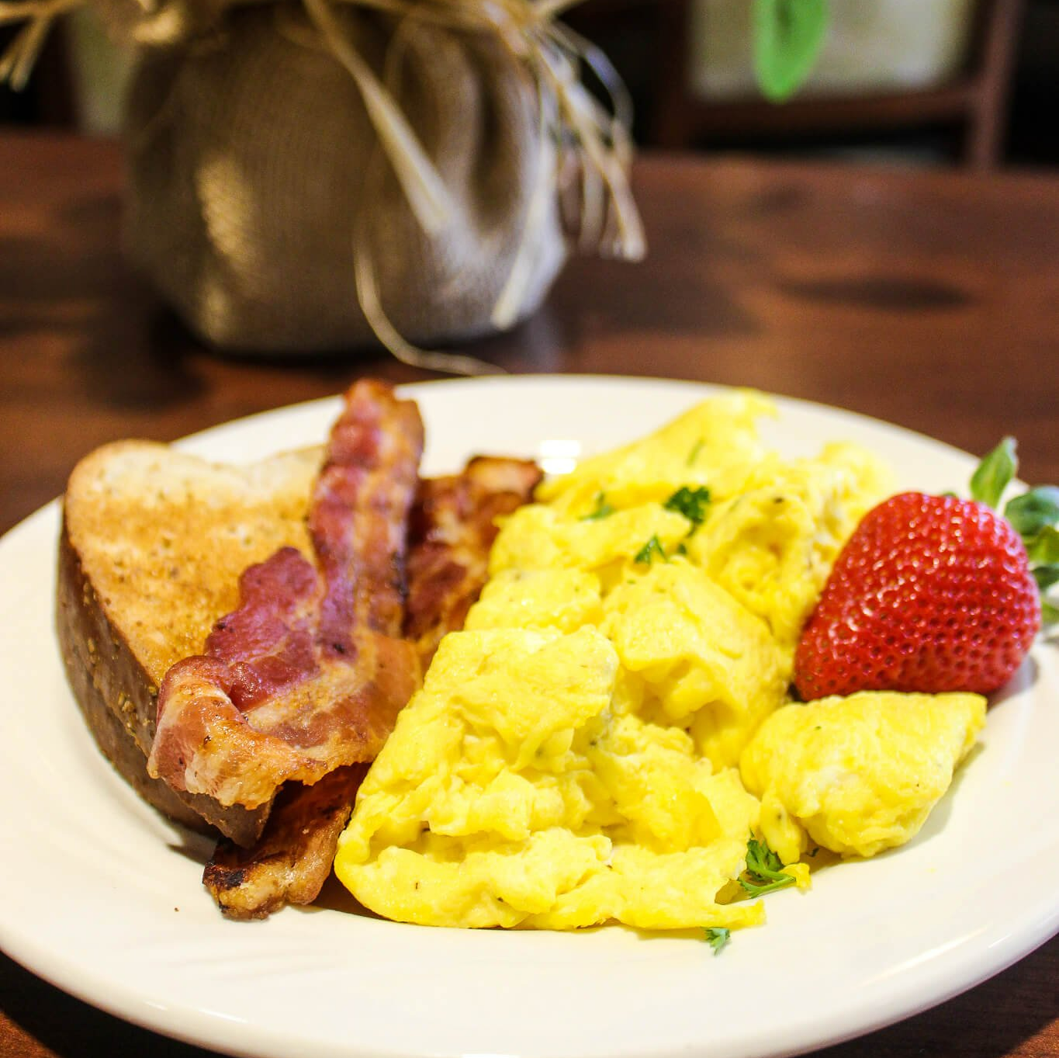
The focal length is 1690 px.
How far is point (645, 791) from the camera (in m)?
0.320
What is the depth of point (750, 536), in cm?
34.8
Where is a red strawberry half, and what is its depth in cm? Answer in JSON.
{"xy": [922, 603], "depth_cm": 33.8}
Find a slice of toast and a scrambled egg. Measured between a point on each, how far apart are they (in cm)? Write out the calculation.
Slice of toast: pixel (162, 587), depth ≈ 34.9 cm
Scrambled egg: pixel (647, 700), depth ≈ 33.2 cm
Difference in the image plane ≈ 10.1 cm
Depth difference = 34.9 - 33.2 = 1.7 cm
Total distance = sqrt(difference in the image plane^2 + depth difference^2) = sqrt(10.1^2 + 1.7^2) = 10.2 cm
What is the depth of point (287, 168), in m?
0.487
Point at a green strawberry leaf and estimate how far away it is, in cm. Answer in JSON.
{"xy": [994, 473], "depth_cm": 36.8}
